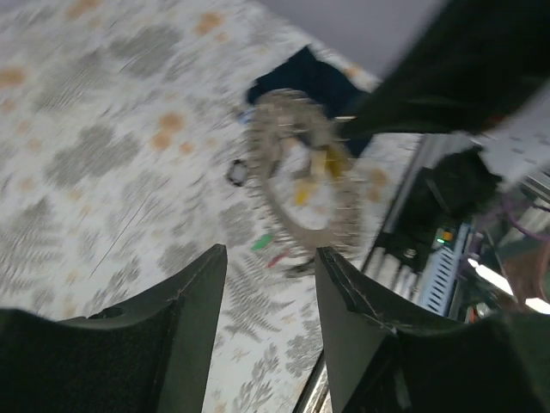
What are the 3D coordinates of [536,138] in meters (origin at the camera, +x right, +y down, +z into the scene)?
(0.320, -0.089, 0.407)

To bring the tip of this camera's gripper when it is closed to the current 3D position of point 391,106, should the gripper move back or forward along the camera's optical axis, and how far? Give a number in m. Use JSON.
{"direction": "forward", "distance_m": 0.041}

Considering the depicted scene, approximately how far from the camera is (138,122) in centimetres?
50.9

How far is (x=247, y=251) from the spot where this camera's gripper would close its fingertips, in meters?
0.314

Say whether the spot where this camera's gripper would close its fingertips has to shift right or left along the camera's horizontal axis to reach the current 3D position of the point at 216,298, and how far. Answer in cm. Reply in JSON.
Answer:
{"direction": "left", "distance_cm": 1.9}

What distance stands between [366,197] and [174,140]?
31.9 cm

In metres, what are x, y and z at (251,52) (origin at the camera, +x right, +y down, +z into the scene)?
(-0.050, -0.306, 0.645)

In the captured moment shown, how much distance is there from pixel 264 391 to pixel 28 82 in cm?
54.7

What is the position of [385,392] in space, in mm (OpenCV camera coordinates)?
(21, 35, 63)

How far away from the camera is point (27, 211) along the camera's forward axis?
409 millimetres

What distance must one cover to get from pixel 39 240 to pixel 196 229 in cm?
18.5

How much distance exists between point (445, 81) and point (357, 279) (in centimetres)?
13.6

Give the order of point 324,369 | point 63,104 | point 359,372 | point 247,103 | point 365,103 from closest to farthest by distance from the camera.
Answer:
point 359,372 → point 365,103 → point 324,369 → point 63,104 → point 247,103

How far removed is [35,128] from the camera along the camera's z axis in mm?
462

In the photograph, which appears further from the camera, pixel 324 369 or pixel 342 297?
pixel 324 369

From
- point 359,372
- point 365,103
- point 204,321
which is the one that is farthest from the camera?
point 365,103

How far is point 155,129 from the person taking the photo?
511 mm

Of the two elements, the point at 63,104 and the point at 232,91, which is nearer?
the point at 63,104

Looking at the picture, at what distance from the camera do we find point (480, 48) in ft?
0.523

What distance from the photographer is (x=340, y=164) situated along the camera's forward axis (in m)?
0.218

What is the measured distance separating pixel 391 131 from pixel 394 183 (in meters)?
0.394

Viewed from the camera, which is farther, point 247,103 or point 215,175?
point 247,103

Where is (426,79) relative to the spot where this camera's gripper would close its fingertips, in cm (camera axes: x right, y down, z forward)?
(8.3, -8.8, 2.6)

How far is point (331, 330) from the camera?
111 millimetres

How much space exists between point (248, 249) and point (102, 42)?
1.443 ft

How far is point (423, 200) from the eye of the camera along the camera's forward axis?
0.520m

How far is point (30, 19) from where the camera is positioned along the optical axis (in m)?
0.547
